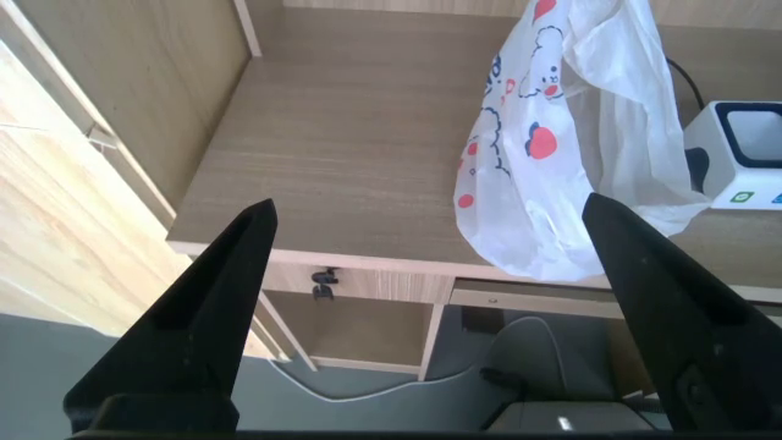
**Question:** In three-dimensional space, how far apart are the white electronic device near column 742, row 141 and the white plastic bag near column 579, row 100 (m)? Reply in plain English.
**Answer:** Around 0.178 m.

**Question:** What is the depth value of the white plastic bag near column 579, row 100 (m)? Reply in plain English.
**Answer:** Its depth is about 0.532 m.

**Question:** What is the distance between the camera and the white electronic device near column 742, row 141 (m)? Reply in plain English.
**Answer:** The depth is 0.448 m.

